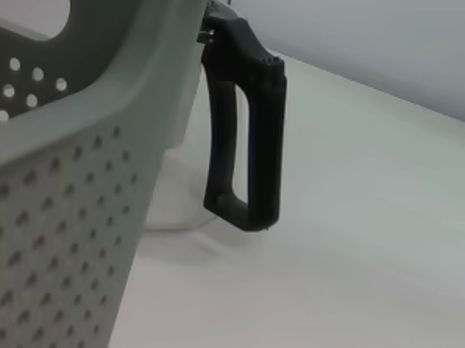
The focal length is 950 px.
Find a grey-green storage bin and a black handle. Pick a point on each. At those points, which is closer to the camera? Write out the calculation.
Grey-green storage bin: at (5, 225), depth ≈ 20.5 cm
Black handle: at (234, 56), depth ≈ 47.7 cm
Comparison: 20.5 < 47.7
Closer: grey-green storage bin
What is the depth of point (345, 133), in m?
0.74
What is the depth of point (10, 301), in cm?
22.3
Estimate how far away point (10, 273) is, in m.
0.22
